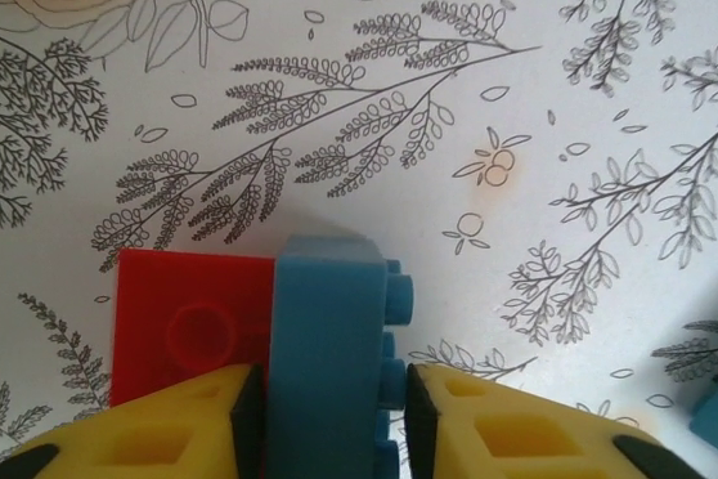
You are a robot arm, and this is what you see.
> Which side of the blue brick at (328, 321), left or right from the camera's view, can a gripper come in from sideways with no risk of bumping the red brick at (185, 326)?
Right
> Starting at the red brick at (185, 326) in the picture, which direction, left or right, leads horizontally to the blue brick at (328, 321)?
Right
